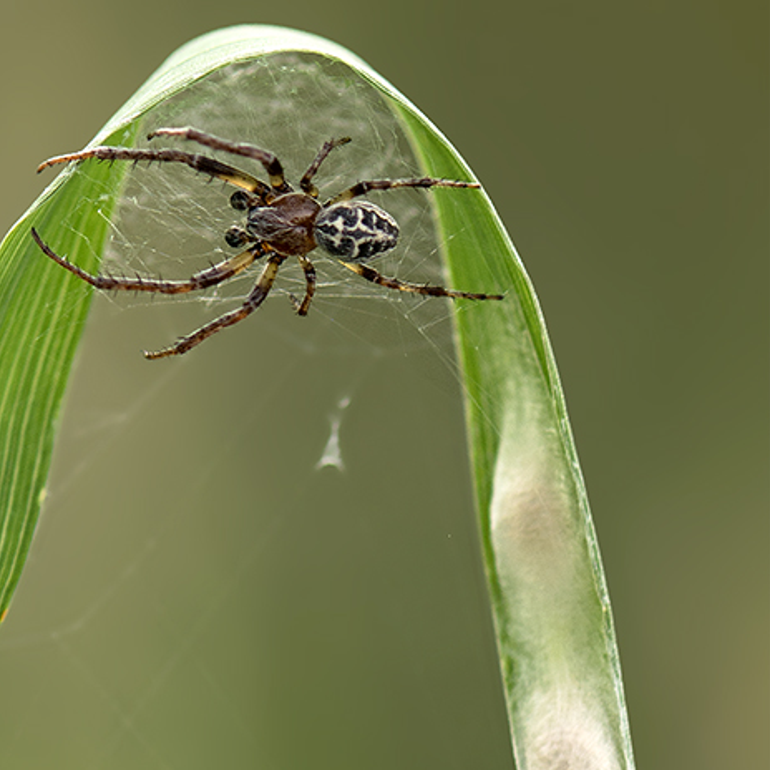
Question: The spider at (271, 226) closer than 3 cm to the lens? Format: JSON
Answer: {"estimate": false}

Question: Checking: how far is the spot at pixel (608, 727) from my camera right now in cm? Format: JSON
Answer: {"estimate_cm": 4.1}

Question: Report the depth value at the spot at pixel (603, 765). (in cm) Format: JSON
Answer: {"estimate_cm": 4.1}

